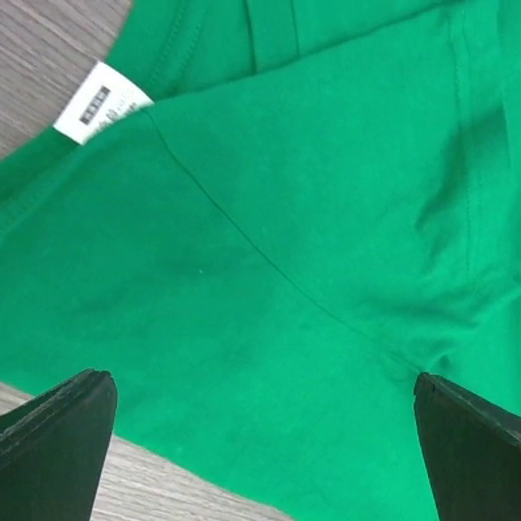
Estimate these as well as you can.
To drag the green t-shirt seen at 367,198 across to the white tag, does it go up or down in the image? up
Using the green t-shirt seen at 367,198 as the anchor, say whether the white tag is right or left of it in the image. left
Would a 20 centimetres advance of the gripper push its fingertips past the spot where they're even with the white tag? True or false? true
